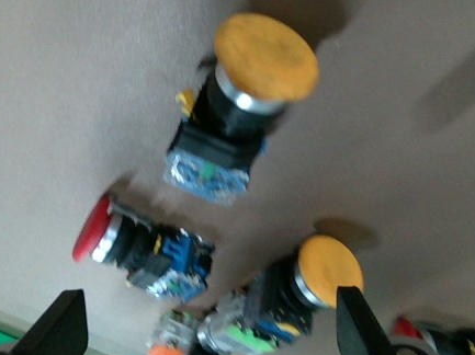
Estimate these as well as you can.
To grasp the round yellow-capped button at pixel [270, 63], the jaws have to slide right.
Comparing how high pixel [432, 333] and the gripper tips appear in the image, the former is lower.
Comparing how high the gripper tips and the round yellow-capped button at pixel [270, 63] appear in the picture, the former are lower.
